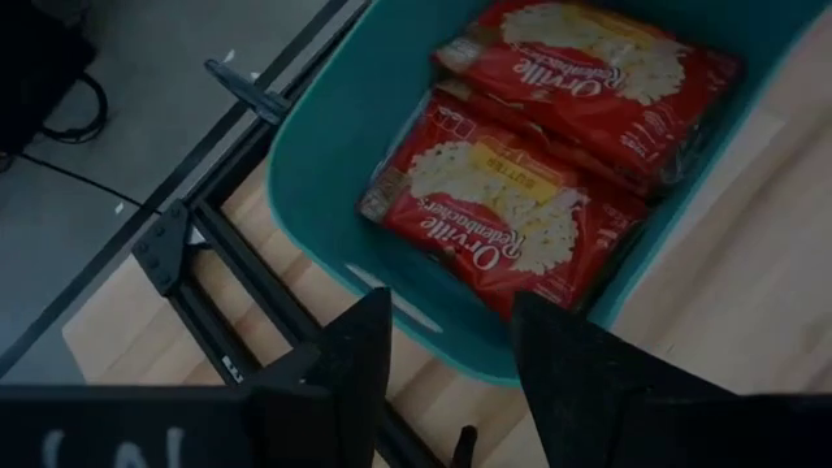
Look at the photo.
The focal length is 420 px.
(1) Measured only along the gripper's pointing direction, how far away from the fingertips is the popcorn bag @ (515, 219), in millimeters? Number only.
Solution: 148
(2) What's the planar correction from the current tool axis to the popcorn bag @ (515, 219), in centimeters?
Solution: right: 4.7, then down: 2.1
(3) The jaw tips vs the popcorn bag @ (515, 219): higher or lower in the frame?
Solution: lower
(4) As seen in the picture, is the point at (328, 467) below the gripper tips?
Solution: yes
